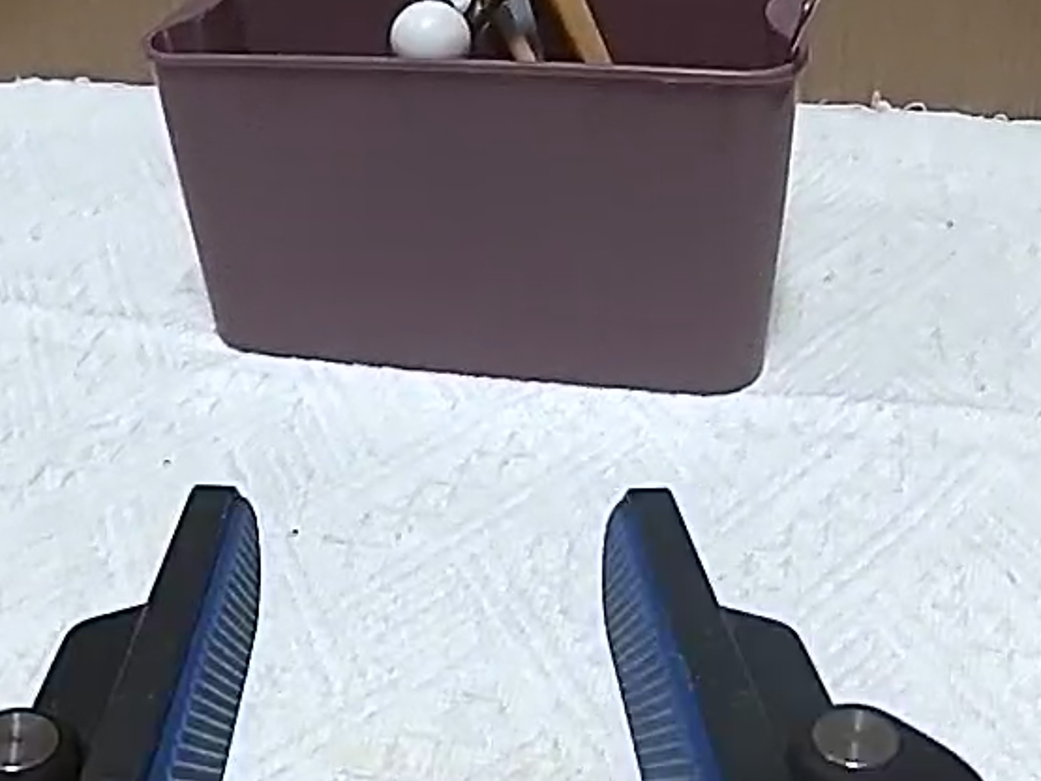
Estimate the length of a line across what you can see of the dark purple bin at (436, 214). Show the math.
True span ≈ 17.9 cm
Opposite edges: (176, 159), (787, 184)
Span in the image = √((787 − 176)² + (184 − 159)²) = 612 px
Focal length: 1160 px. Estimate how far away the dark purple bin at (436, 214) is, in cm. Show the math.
Depth = focal length × true span ÷ span in the image = 1160 × 17.9 ÷ 612 = 33.9 cm
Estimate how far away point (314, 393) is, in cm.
35.6
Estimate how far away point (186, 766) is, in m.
0.084
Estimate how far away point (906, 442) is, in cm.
30.9
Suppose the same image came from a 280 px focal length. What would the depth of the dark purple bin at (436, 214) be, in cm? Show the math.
Depth = focal length × true span ÷ span in the image = 280 × 17.9 ÷ 612 = 8.2 cm
